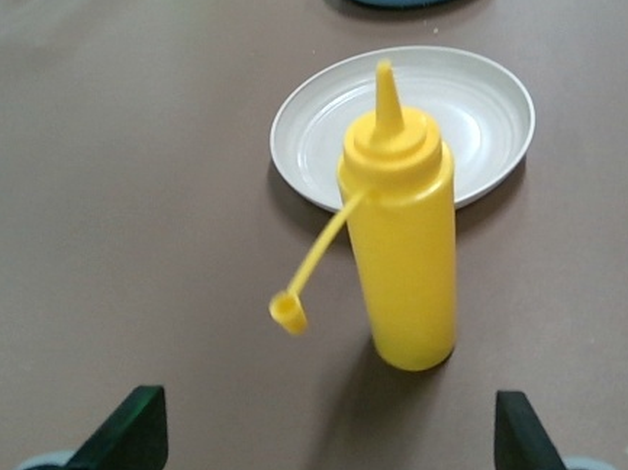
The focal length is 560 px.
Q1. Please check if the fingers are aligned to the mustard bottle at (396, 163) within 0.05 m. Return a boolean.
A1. False

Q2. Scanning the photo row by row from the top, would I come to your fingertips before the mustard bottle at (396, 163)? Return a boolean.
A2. False

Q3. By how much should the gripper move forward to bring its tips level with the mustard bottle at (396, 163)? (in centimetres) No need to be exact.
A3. 5 cm

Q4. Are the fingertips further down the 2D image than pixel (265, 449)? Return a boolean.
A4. False

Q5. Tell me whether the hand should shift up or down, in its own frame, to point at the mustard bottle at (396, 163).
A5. Up

